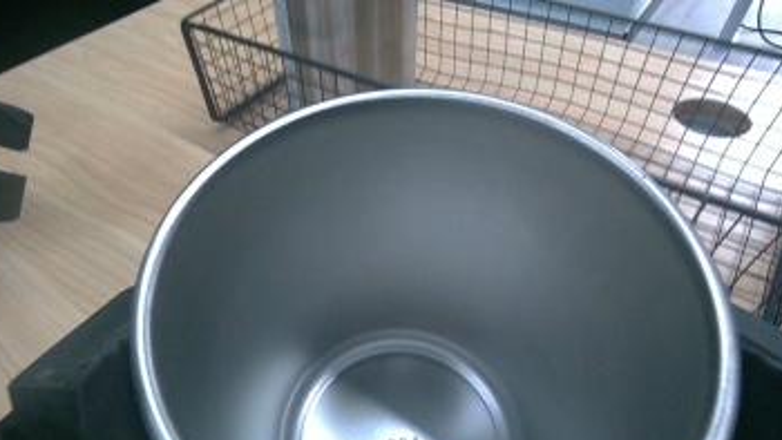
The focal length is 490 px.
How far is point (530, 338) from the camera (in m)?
0.097
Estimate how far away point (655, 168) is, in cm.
31.5
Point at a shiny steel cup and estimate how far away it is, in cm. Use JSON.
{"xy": [432, 336], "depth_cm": 11.3}
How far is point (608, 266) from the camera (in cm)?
8.3
